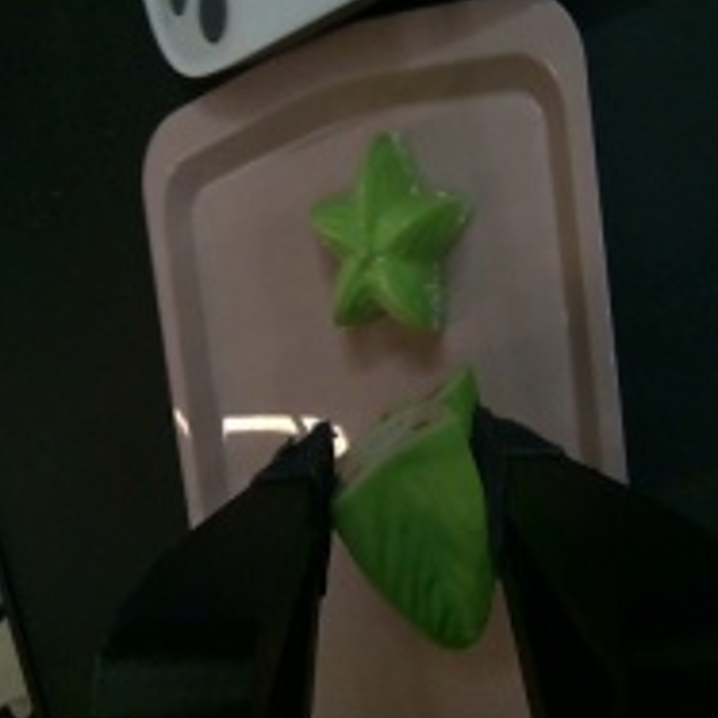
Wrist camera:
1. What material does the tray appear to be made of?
The tray appears to be made of smooth, glossy plastic.
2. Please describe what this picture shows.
The picture shows a dark two-fingered gripper around a green piece resembling cut fruit, above a pinkish tray that also holds a green star-shaped piece, with part of a white object with grey spots at the top.
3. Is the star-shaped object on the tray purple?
No, the star-shaped object is green.
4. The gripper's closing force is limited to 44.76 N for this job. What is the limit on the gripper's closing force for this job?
44.76 N
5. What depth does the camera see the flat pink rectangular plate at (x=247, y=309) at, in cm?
~17.7 centimeters.
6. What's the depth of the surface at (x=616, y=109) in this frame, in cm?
~13.8 centimeters.
